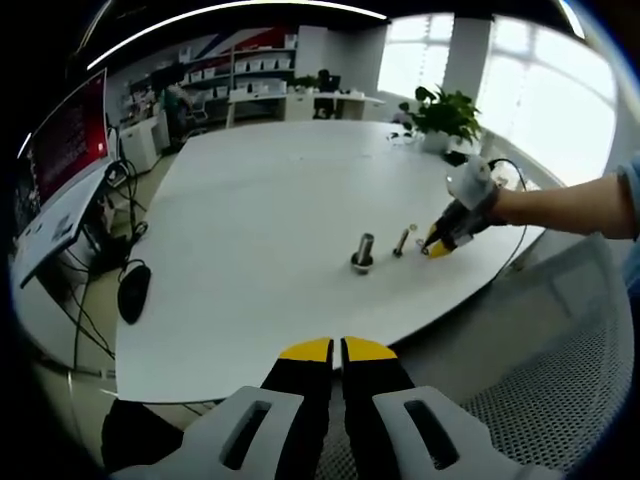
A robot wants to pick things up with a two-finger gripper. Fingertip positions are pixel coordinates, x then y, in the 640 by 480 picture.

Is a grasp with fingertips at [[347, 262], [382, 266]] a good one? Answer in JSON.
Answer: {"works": false, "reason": "misses"}

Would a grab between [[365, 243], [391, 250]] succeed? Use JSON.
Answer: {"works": false, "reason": "slips"}

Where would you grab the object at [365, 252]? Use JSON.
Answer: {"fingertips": [[353, 249], [374, 255]]}

